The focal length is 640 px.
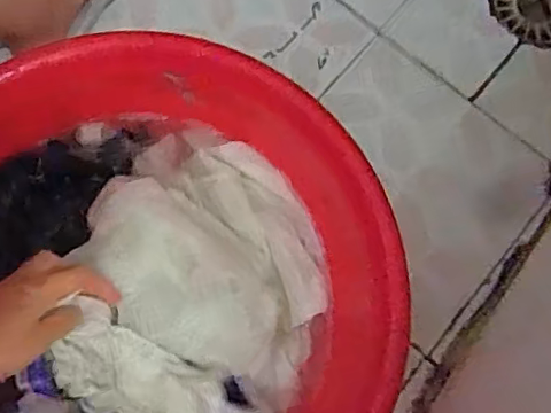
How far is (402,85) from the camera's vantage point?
0.696 meters

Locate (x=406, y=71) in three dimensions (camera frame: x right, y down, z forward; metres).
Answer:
(0.139, -0.144, 0.702)

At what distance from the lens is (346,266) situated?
0.562 meters

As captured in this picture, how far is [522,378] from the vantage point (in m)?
0.635

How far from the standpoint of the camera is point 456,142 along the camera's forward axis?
0.693 meters

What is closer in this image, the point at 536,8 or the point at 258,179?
the point at 258,179

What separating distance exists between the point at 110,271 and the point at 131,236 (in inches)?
1.26

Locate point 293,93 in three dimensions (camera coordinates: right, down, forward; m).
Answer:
(0.014, -0.094, 0.538)

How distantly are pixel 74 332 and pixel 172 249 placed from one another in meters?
0.100

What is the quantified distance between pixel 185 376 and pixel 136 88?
0.243m

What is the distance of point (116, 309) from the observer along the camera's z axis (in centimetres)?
50.3

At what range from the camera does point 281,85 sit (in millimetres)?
536

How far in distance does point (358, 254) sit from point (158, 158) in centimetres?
20.0

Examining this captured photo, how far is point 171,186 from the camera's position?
23.21 inches

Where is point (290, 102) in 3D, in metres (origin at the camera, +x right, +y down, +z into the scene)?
(0.013, -0.087, 0.543)

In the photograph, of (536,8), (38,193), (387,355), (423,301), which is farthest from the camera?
(536,8)

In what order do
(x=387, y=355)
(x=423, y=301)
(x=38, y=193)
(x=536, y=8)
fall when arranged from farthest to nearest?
(x=536, y=8), (x=423, y=301), (x=38, y=193), (x=387, y=355)

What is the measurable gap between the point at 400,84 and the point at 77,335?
422mm

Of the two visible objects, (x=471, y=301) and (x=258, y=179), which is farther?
(x=471, y=301)

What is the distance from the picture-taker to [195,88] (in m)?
0.548

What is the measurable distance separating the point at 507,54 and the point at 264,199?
0.339m

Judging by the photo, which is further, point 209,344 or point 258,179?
point 258,179

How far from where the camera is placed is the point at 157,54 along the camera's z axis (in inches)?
20.72
